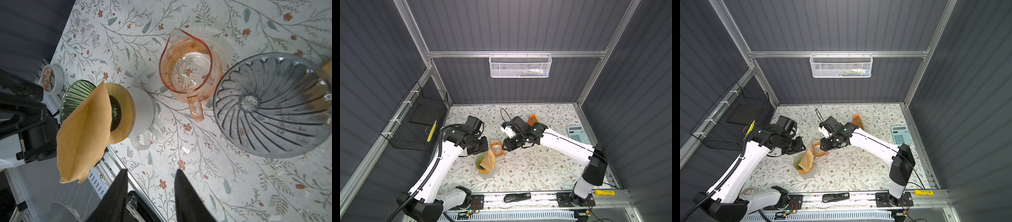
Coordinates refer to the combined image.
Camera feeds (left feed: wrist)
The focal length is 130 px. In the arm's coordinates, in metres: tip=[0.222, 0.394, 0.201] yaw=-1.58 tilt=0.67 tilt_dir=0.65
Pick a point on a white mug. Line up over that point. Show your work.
White mug: at (142, 111)
Spot straight below the gripper: (192, 131)
Error right in the image: about -0.088 m
Error up in the image: about 0.038 m
Image right, in the arm's axes = (cos(yaw), sin(yaw)) = (cos(-1.58), sin(-1.58)) = (-0.009, -1.000)
Image up, in the arm's axes = (-sin(yaw), cos(yaw)) = (1.000, -0.009)
Move = error right * image right + error up * image up = -0.088 * (-0.009, -1.000) + 0.038 * (1.000, -0.009) = (0.039, 0.088) m
Target = tip + move = (0.222, 0.394) + (0.039, 0.088) = (0.261, 0.482) m
Length of the move = sqrt(0.039^2 + 0.088^2) = 0.096 m
Lined up before the move (within 0.02 m)? 0.096 >= 0.02, so no
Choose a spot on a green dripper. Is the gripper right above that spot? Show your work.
Green dripper: at (75, 94)
Spot straight below the gripper: (192, 131)
Error right in the image: about -0.149 m
Error up in the image: about 0.066 m
Image right, in the arm's axes = (cos(yaw), sin(yaw)) = (cos(-1.58), sin(-1.58)) = (-0.009, -1.000)
Image up, in the arm's axes = (-sin(yaw), cos(yaw)) = (1.000, -0.009)
Move = error right * image right + error up * image up = -0.149 * (-0.009, -1.000) + 0.066 * (1.000, -0.009) = (0.067, 0.148) m
Target = tip + move = (0.222, 0.394) + (0.067, 0.148) = (0.289, 0.542) m
Length of the move = sqrt(0.067^2 + 0.148^2) = 0.162 m
Lined up (within 0.02 m)? 0.162 >= 0.02, so no
